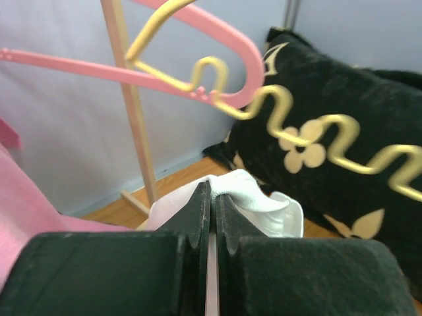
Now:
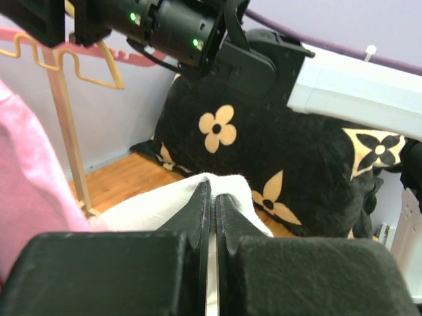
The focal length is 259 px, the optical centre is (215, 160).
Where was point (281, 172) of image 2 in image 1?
[381, 210]
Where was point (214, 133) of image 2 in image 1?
[297, 152]
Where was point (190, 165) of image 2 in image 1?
[265, 179]
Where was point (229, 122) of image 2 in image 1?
[316, 141]
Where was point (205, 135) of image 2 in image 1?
[285, 152]
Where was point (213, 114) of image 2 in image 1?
[298, 129]
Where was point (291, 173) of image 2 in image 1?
[396, 215]
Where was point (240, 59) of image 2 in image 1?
moved
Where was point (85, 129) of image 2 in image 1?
[159, 135]
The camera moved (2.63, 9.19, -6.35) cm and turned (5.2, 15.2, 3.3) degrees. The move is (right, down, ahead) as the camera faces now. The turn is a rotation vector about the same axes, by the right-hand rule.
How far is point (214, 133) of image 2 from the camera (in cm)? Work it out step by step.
Match in image 1: (297, 152)
Lens distortion: small
With the camera's turn undone = (297, 152) rotated by (-5.2, -15.2, -3.3) degrees = (226, 173)
Disparity in y = 173 - 133 = 40 px
Pixels from centre = 173 - 160 = 13 px
Depth = (focal length * move down - pixels from centre * move ahead) / disparity = (259 * 9.19 - 13 * (-6.35)) / 40 = (2380.21 - (-82.55)) / 40 = 2462.76 / 40 = 61.6 cm
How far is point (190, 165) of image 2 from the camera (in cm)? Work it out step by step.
Match in image 1: (265, 179)
Lens distortion: small
With the camera's turn undone = (265, 179) rotated by (-5.2, -15.2, -3.3) degrees = (197, 202)
Disparity in y = 202 - 165 = 37 px
Pixels from centre = 202 - 160 = 42 px
Depth = (focal length * move down - pixels from centre * move ahead) / disparity = (259 * 9.19 - 42 * (-6.35)) / 37 = (2380.21 - (-266.7)) / 37 = 2646.91 / 37 = 71.5 cm
